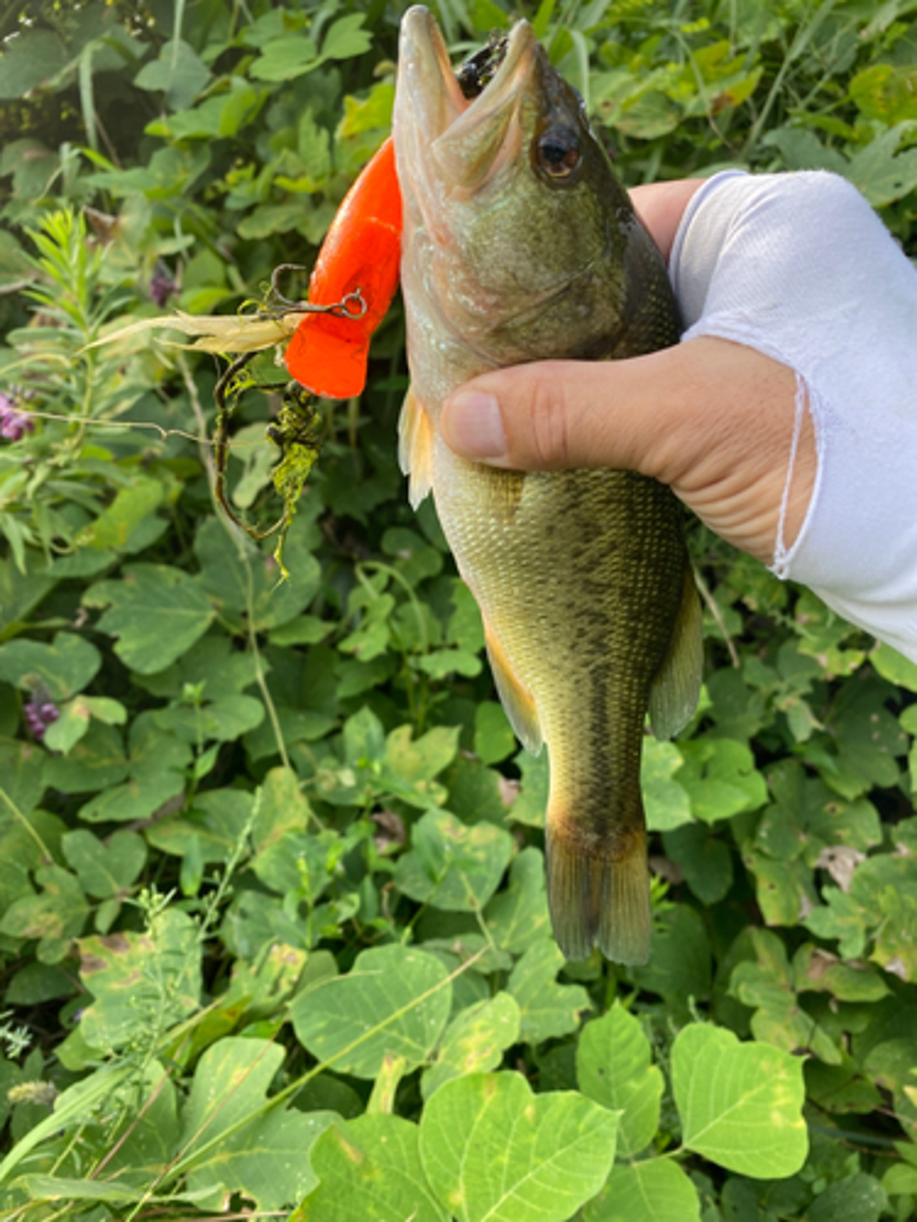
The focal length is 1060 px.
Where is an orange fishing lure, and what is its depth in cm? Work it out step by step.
Pixel: (348, 272)
Opposite edges: (319, 394), (392, 142)
Apparent span = sqrt((392 - 319)^2 + (394 - 142)^2) = 262 px
Real span ≈ 6.3 cm
Distance = focal length * real span / apparent span = 1060 * 6.3 / 262 = 25.5 cm
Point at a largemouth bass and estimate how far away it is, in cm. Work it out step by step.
Pixel: (548, 536)
Opposite edges: (424, 8), (629, 961)
Apparent span = sqrt((629 - 424)^2 + (961 - 8)^2) = 975 px
Real span ≈ 23.6 cm
Distance = focal length * real span / apparent span = 1060 * 23.6 / 975 = 25.7 cm
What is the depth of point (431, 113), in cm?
22.9
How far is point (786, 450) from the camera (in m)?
0.248
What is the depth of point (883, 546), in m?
0.252
